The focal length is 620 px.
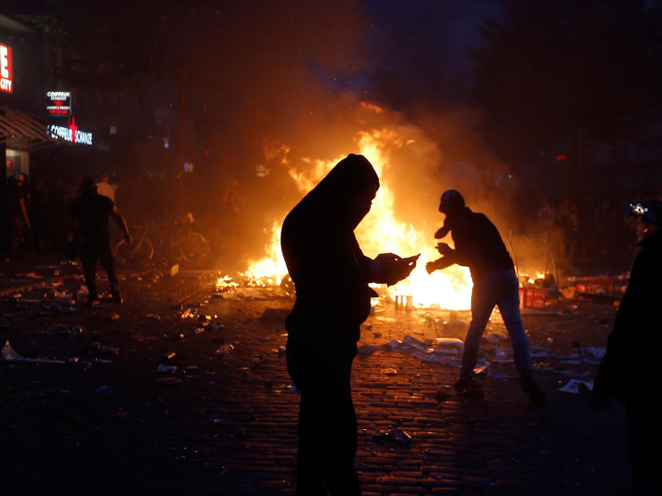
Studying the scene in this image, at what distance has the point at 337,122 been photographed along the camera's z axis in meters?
22.5

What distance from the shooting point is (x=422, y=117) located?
25477 millimetres

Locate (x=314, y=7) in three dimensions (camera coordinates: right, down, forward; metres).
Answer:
(-0.61, -8.64, 22.44)

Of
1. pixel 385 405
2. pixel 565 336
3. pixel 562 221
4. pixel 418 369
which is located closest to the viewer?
pixel 385 405

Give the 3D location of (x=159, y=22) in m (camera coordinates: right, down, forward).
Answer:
(-5.76, -7.60, 21.01)

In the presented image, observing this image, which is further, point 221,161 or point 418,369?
point 221,161

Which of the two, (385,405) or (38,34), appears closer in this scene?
(385,405)

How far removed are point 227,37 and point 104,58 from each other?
4.50 meters

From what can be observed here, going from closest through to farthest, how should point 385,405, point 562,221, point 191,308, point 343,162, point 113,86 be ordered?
point 343,162, point 385,405, point 191,308, point 562,221, point 113,86

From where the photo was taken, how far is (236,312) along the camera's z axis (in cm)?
1102

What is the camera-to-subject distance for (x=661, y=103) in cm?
3056

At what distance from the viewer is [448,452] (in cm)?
467

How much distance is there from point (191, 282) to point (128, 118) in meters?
24.0

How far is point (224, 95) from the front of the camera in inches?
954

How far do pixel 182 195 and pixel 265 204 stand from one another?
353 cm

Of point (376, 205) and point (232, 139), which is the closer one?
point (376, 205)

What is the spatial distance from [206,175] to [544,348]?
19.9m

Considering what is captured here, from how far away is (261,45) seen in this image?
22082 mm

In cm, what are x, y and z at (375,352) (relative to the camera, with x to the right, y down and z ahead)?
(56, 133, 797)

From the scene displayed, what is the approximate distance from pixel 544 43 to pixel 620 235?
1334 centimetres

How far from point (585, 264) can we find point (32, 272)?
1580 cm

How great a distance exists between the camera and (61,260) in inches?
700

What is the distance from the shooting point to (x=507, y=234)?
19271 millimetres
